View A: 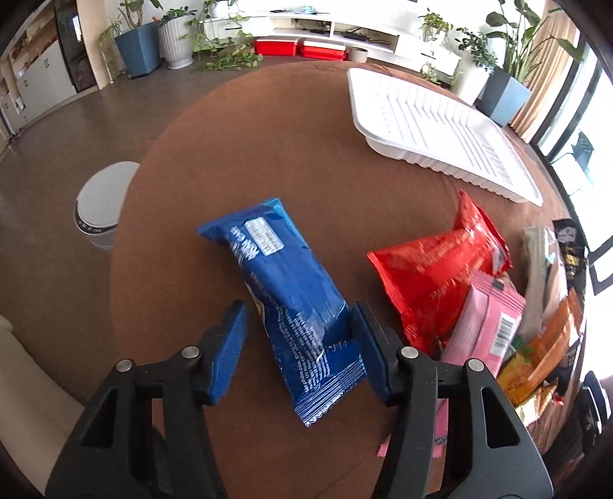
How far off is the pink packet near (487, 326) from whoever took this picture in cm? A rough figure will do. The pink packet near (487, 326) sits about 9 cm away.
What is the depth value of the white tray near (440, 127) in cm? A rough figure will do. 28 cm.
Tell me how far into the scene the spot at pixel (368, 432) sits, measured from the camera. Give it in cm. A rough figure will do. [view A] Roughly 11 cm.
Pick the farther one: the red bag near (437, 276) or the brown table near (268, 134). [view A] The brown table, I'd say.
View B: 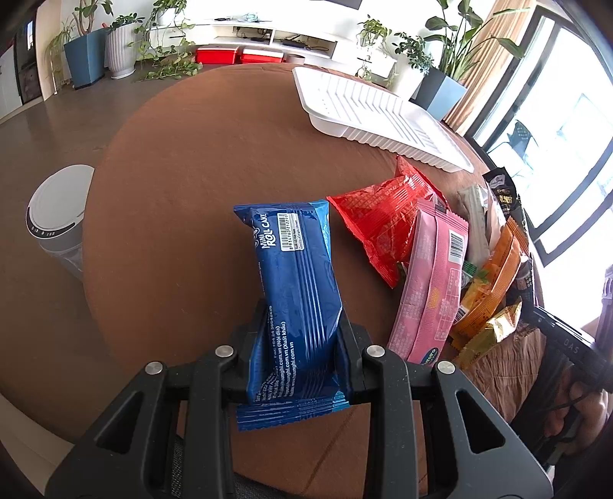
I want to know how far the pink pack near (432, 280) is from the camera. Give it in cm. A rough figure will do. Estimated at 12 cm.
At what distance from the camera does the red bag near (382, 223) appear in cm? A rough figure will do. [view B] It's roughly 16 cm from the lens.
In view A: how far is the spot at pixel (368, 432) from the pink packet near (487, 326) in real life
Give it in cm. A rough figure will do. They're about 10 cm apart.
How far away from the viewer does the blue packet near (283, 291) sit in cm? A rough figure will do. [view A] I'd say 10 cm.
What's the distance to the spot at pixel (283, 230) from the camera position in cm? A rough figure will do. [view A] 12 cm or so.
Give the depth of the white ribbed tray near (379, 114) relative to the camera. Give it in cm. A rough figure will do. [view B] That's 35 cm.
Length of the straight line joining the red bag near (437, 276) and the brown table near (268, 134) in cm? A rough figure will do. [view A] I get 21 cm.
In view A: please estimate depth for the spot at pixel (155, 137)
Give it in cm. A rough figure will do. It's roughly 101 cm from the lens.
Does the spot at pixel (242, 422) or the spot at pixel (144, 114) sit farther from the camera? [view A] That would be the spot at pixel (144, 114).
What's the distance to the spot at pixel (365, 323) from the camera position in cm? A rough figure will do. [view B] Approximately 15 cm.
